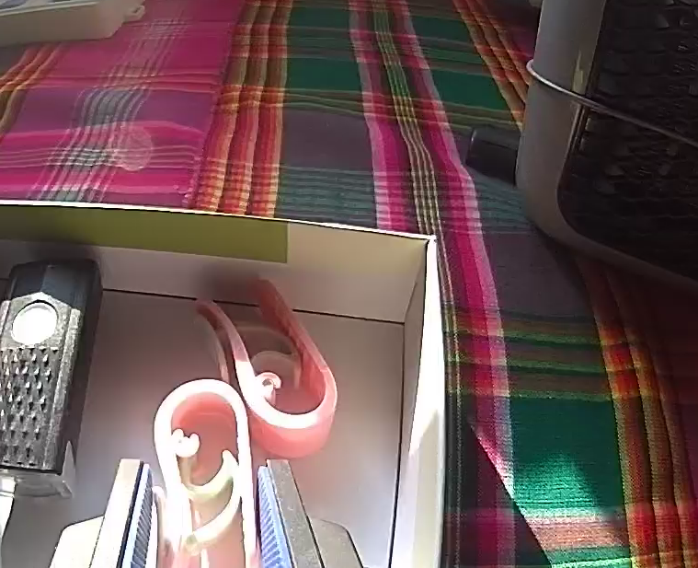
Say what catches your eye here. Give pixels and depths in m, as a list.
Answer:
- upright pink clip (203,427): 0.126 m

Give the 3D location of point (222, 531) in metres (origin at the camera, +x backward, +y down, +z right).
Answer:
(-0.116, 0.056, -0.027)

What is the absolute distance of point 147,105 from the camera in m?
0.237

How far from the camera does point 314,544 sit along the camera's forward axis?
0.281 feet

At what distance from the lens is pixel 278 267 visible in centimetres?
15.2

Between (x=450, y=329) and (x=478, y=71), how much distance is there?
0.599ft

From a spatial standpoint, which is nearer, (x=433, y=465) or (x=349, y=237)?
(x=433, y=465)

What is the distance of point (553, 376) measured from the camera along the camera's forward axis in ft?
0.539

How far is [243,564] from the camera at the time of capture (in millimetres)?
117

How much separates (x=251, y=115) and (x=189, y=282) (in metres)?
0.109

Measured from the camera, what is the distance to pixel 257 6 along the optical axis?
329mm

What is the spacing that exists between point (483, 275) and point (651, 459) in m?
0.081

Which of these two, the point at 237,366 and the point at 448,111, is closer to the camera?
the point at 237,366

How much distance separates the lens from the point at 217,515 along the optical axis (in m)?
0.121

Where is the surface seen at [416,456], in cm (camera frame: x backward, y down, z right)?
(-12.0, 3.7, 1.6)

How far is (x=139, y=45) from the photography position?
285mm

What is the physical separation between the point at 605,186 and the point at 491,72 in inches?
5.94

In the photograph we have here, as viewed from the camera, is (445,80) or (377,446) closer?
(377,446)
